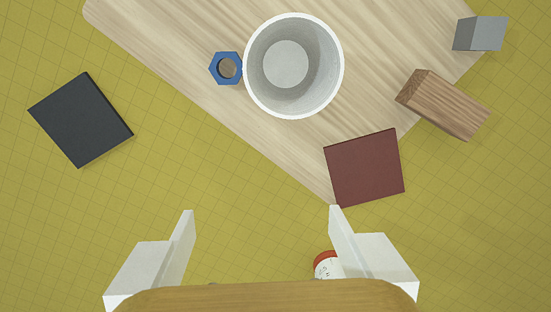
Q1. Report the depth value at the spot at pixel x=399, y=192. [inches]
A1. 14.2 inches

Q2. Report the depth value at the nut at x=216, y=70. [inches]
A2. 11.6 inches

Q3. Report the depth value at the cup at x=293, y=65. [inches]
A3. 12.2 inches

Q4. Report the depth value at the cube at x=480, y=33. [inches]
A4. 11.0 inches

